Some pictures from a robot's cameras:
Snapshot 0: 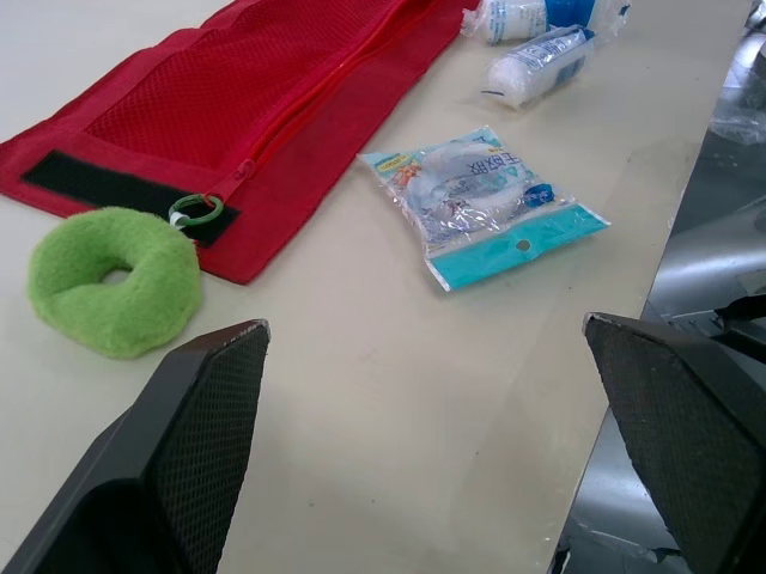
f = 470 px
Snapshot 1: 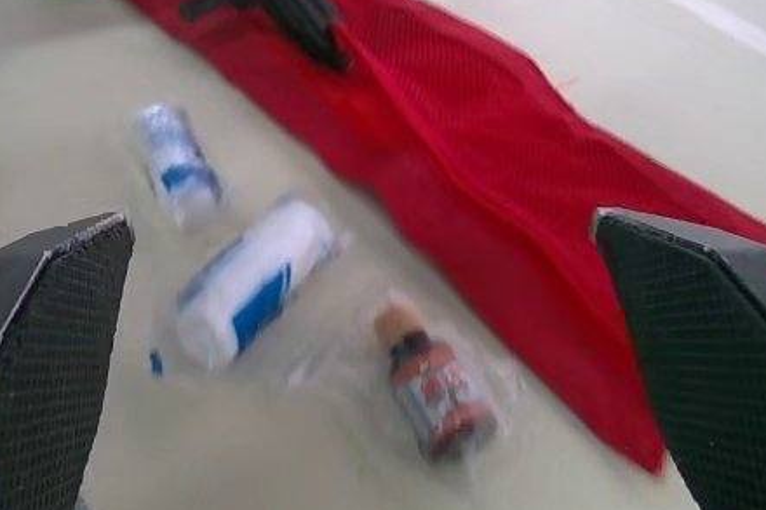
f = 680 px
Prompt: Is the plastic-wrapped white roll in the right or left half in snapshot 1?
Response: Left

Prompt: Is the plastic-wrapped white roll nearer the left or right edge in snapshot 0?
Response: Right

